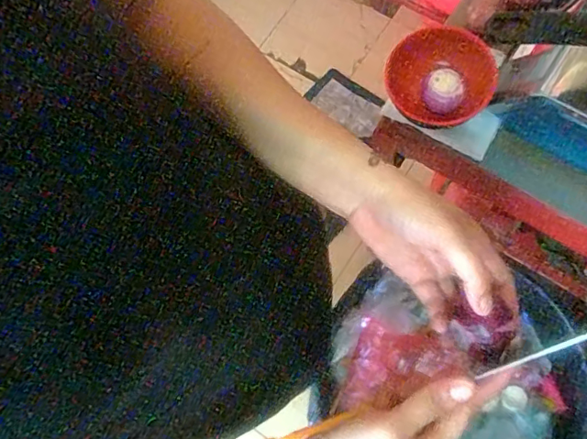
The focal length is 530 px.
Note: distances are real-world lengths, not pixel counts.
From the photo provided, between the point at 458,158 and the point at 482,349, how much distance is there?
0.32 m

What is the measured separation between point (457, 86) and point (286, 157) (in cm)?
28.7

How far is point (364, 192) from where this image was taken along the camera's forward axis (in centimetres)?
37.9

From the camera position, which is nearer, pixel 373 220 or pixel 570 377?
pixel 373 220

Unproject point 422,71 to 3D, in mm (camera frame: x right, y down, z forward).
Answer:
(150, -171, 609)

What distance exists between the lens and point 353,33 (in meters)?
1.76

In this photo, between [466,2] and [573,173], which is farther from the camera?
[466,2]

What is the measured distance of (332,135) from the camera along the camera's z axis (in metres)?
0.39

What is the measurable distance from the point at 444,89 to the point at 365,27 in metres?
1.24

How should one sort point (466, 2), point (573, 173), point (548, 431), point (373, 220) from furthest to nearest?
1. point (548, 431)
2. point (466, 2)
3. point (573, 173)
4. point (373, 220)

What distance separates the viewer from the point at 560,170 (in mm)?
587

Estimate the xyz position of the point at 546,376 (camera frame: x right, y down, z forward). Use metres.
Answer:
(0.452, 0.280, 0.946)

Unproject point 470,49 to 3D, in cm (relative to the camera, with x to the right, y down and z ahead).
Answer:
(19.7, -18.9, 58.0)

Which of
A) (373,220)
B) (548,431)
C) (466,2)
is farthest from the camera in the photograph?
(548,431)

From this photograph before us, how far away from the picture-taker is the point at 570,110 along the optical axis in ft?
1.67

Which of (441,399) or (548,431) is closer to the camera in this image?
(441,399)

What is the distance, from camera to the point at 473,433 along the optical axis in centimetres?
93.8

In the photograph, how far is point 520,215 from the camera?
0.64 metres

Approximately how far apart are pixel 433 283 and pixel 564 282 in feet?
1.67

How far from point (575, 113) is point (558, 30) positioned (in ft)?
0.33

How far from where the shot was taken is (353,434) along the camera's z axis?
343 millimetres

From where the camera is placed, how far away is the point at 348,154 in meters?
0.38

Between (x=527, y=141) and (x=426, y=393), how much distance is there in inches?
14.44
